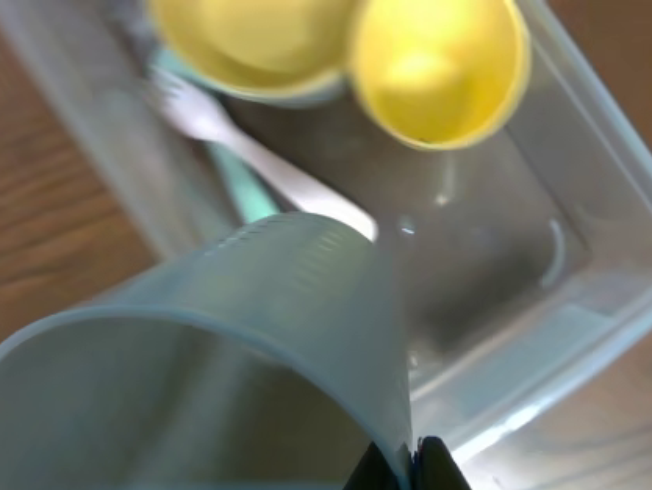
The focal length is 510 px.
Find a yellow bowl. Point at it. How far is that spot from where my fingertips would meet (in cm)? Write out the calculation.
Where the fingertips would meet: at (390, 462), depth ~ 9.5 cm
Yellow bowl: at (440, 52), depth ~ 22.9 cm
Ahead = object depth - fingertip depth = 22.9 - 9.5 = 13.4 cm
Right of the fingertips ~ 2.1 cm
Down from the fingertips ~ -13.8 cm
Straight-line distance = sqrt(ahead**2 + right**2 + down**2) = sqrt(13.4**2 + 2.1**2 + (-13.8)**2) = 19.3 cm
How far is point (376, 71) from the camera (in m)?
0.226
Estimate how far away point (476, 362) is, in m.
0.302
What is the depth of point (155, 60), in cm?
30.0
